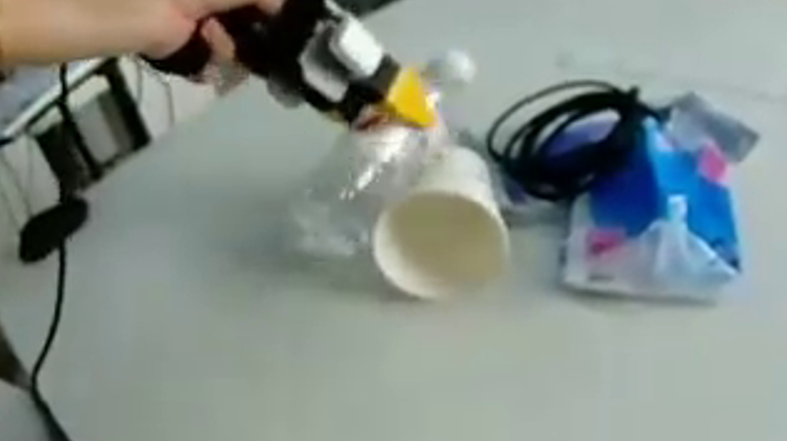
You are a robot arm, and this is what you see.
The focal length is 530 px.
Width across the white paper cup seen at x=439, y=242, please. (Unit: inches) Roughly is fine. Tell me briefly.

To grasp the white paper cup seen at x=439, y=242, the gripper must open about 3 inches.

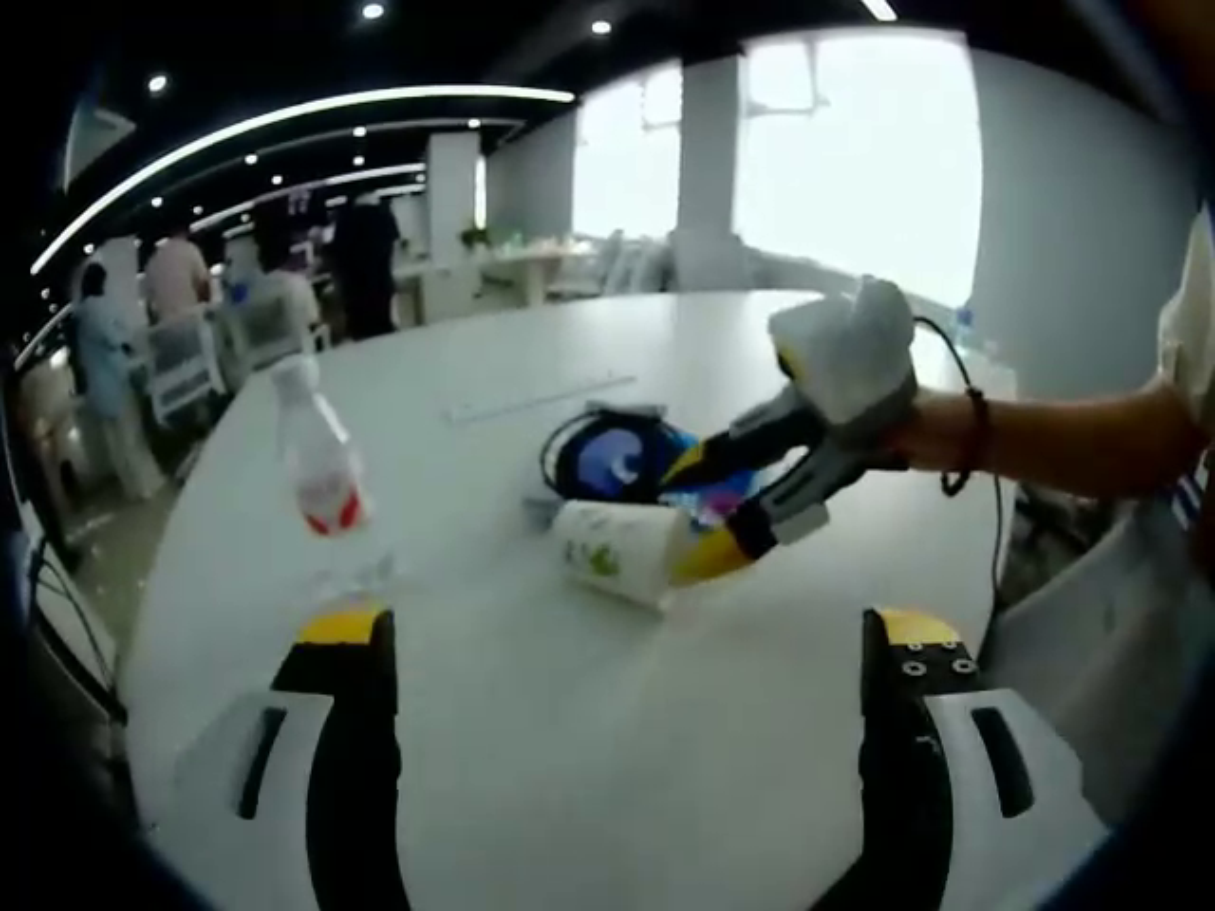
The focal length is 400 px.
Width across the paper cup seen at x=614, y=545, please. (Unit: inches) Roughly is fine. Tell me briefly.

To grasp the paper cup seen at x=614, y=545, the gripper must open about 2 inches.

